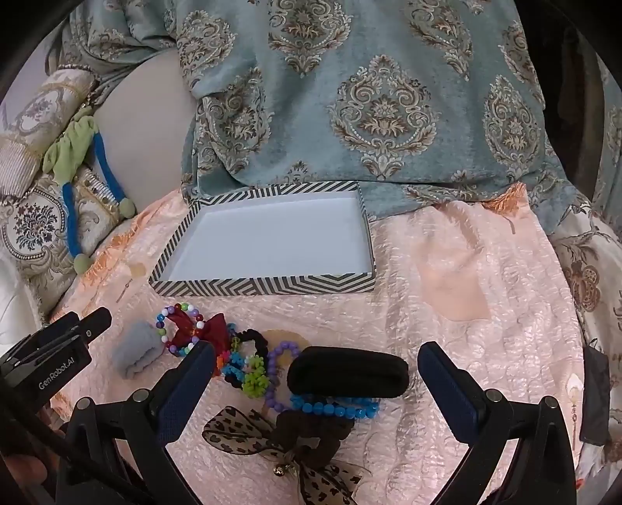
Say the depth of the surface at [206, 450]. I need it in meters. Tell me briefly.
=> Relative to the camera, the surface at [206, 450] sits at a depth of 0.172 meters.
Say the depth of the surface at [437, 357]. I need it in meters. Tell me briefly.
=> Relative to the camera, the surface at [437, 357] sits at a depth of 0.089 meters.
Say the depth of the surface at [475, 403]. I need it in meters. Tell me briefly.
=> Relative to the camera, the surface at [475, 403] sits at a depth of 0.057 meters.
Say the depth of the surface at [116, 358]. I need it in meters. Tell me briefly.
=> Relative to the camera, the surface at [116, 358] sits at a depth of 0.214 meters.
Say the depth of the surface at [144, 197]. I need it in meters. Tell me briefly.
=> Relative to the camera, the surface at [144, 197] sits at a depth of 0.644 meters.
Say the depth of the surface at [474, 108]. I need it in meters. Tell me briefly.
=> Relative to the camera, the surface at [474, 108] sits at a depth of 0.294 meters.
